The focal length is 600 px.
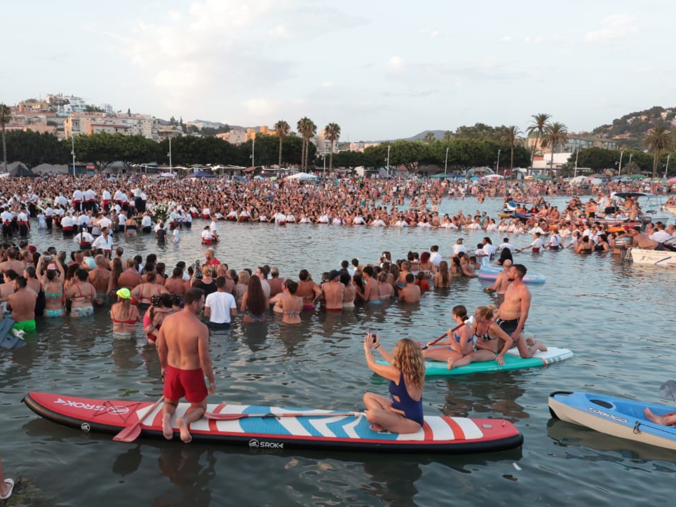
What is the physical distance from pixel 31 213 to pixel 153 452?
91.2 ft

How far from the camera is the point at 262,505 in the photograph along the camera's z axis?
6.35 metres

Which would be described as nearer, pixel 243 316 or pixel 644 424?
pixel 644 424

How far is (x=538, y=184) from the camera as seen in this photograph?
82154 millimetres

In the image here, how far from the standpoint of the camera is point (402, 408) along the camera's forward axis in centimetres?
788

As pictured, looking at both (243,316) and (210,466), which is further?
(243,316)

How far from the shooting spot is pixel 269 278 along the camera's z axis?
14.6 m

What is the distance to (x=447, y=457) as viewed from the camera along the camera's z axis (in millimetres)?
7904

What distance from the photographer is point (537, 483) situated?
7.55m

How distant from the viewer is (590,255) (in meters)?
29.2

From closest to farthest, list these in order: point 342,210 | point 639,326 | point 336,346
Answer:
point 336,346
point 639,326
point 342,210

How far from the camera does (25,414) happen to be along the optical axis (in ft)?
26.0

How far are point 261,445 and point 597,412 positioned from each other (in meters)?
4.73

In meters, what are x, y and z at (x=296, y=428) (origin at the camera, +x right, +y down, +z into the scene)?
(-0.57, 2.28, 7.69)

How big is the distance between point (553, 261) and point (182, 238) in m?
16.7

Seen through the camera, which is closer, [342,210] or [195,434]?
[195,434]

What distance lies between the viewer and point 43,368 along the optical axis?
9.82 metres

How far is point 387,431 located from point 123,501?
3.41 m

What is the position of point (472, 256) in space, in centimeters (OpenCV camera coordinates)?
(474, 20, 2368)

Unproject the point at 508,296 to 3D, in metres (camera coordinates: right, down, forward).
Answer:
(3.03, 0.86, 11.99)

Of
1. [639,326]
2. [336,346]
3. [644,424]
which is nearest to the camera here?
[644,424]

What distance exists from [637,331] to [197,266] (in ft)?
35.2

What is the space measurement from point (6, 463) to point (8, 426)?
1073 millimetres
